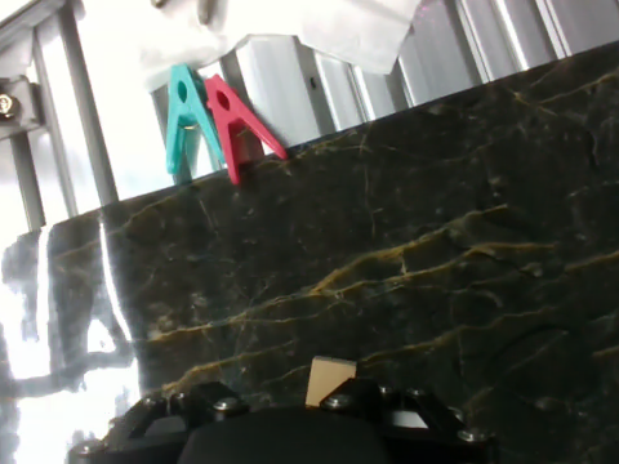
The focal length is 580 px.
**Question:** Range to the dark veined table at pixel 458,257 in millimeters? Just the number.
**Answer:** 280

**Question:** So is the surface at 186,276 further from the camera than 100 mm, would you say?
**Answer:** yes

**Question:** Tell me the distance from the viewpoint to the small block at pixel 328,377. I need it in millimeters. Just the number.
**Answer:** 269

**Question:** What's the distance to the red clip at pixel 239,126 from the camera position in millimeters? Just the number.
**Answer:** 289

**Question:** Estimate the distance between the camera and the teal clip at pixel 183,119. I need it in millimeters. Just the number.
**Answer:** 291

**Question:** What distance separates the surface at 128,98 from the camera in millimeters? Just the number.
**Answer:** 305

